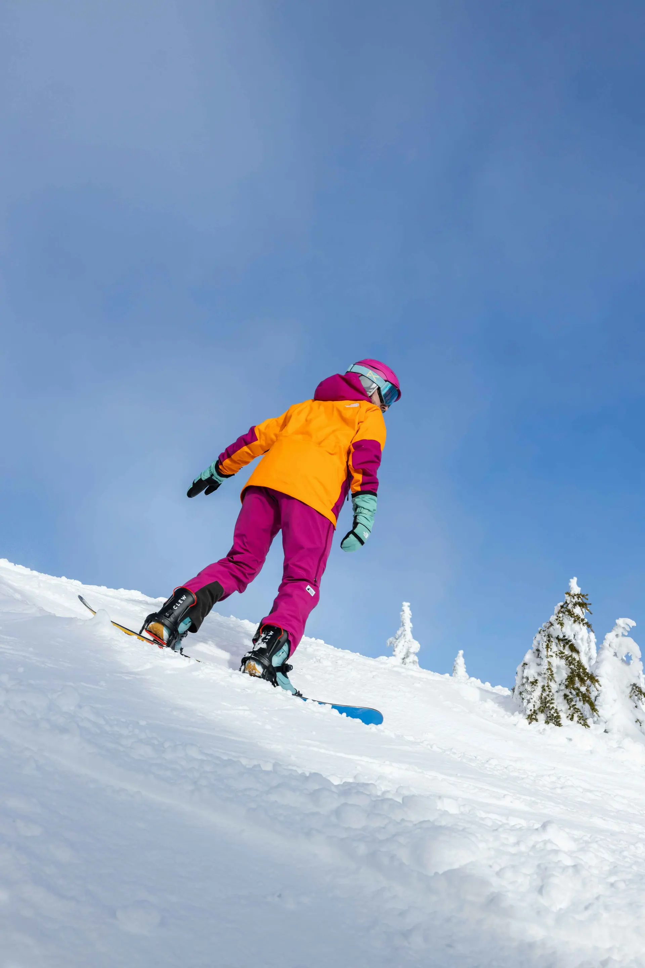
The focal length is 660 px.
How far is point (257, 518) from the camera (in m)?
3.07
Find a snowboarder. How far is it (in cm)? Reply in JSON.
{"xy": [295, 507], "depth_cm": 295.3}
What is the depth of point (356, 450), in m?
3.16
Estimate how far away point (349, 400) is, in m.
3.31
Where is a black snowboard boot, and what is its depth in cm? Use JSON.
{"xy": [182, 615], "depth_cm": 272.4}
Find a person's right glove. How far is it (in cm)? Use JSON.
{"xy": [361, 521], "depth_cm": 311.0}
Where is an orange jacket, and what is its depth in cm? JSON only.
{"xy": [315, 446], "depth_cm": 310.0}
